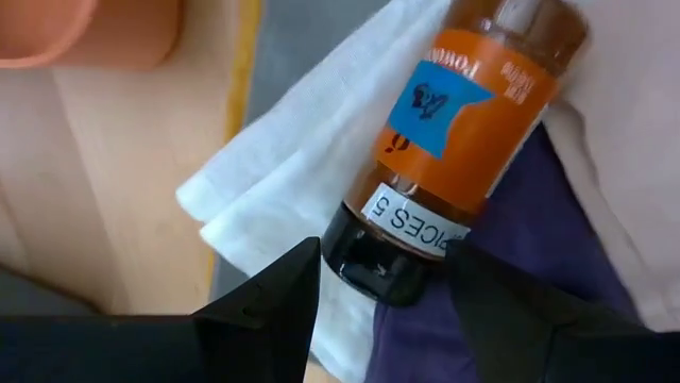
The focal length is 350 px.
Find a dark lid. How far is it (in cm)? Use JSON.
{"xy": [380, 269], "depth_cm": 11.3}
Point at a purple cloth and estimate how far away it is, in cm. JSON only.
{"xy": [532, 230], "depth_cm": 13.4}
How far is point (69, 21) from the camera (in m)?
0.10
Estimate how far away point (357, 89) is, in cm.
13.6
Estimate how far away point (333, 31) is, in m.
0.14
